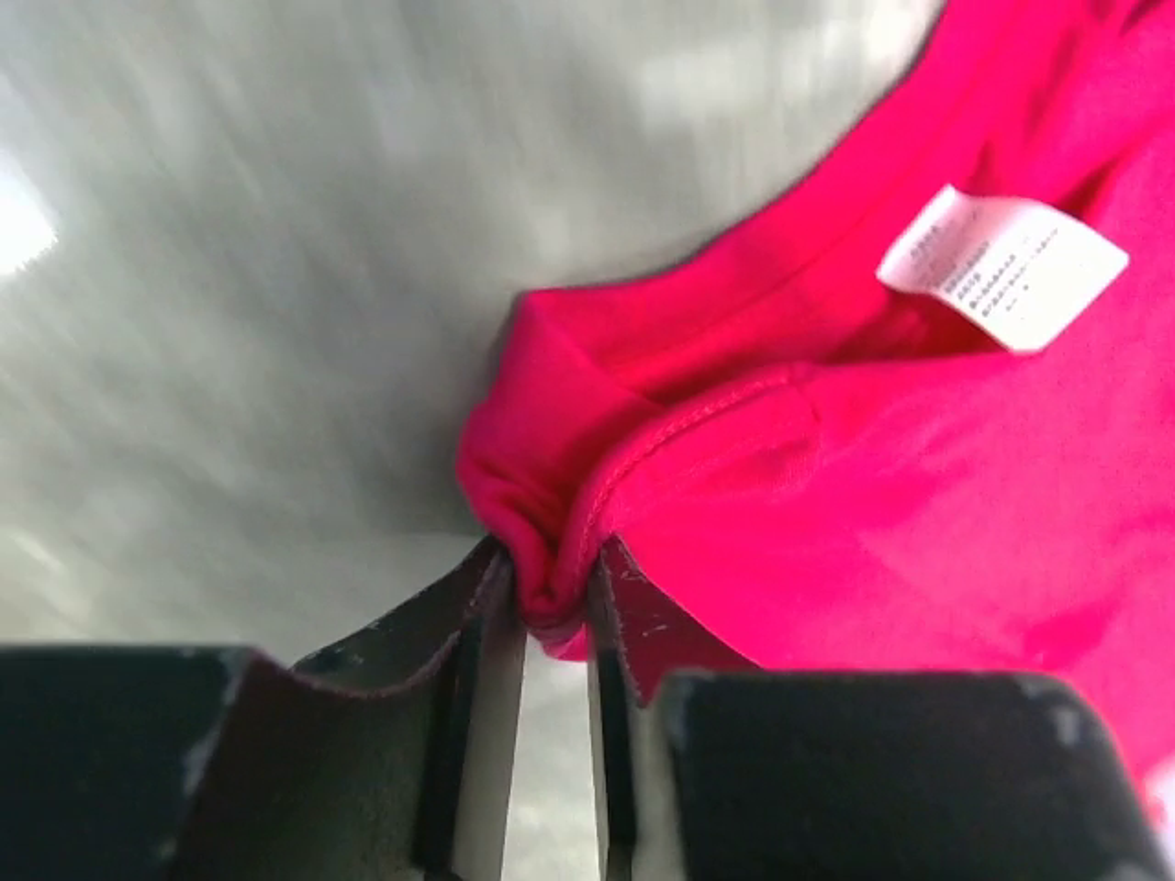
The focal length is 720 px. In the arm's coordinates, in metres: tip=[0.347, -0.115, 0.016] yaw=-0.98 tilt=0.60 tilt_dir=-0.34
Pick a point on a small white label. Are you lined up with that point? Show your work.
Small white label: at (1021, 267)
Spot straight below the gripper: (541, 512)
Error right in the image ≈ 0.095 m
Error up in the image ≈ 0.048 m
Image right, in the arm's axes = (cos(yaw), sin(yaw)) = (cos(-0.98), sin(-0.98)) = (0.557, -0.830)
Image up, in the arm's axes = (-sin(yaw), cos(yaw)) = (0.830, 0.557)
Move = error right · image right + error up · image up = 0.095 · (0.557, -0.830) + 0.048 · (0.830, 0.557) = (0.093, -0.052) m
Target = tip + move = (0.347, -0.115) + (0.093, -0.052) = (0.440, -0.167) m
Length of the move = √(0.093² + (-0.052)²) = 0.107 m
Lined up (within 0.02 m)? 0.107 ≥ 0.02, so no
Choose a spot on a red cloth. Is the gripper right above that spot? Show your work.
Red cloth: at (858, 487)
Spot straight below the gripper: (541, 512)
Error right in the image ≈ 0.073 m
Error up in the image ≈ -0.004 m
Image right, in the arm's axes = (cos(yaw), sin(yaw)) = (cos(-0.98), sin(-0.98)) = (0.557, -0.830)
Image up, in the arm's axes = (-sin(yaw), cos(yaw)) = (0.830, 0.557)
Move = error right · image right + error up · image up = 0.073 · (0.557, -0.830) + (-0.004) · (0.830, 0.557) = (0.037, -0.063) m
Target = tip + move = (0.347, -0.115) + (0.037, -0.063) = (0.384, -0.178) m
Length of the move = √(0.037² + (-0.063)²) = 0.073 m
Lined up (within 0.02 m)? 0.073 ≥ 0.02, so no
